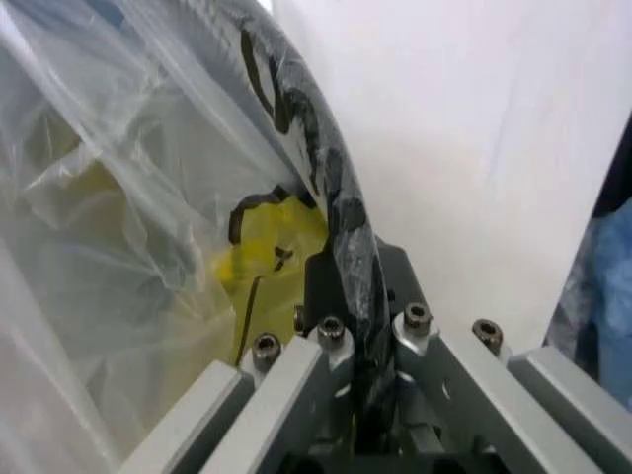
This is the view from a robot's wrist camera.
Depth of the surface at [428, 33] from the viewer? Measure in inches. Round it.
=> About 11 inches from the camera.
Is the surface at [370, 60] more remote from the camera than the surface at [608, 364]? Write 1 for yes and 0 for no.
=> 0
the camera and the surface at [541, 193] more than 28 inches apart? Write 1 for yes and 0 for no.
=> 0
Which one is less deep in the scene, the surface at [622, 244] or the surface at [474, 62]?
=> Looks like the surface at [474, 62].
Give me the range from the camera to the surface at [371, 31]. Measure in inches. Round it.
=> Roughly 11 inches.
